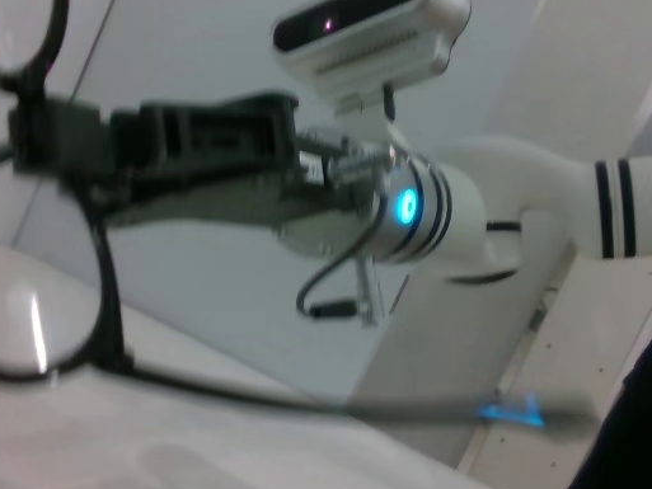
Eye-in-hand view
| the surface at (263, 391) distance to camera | 740 millimetres |
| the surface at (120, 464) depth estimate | 479 millimetres |
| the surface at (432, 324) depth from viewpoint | 851 millimetres |
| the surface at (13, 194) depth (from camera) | 780 millimetres |
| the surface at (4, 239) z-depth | 806 millimetres |
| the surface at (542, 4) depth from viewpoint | 748 millimetres |
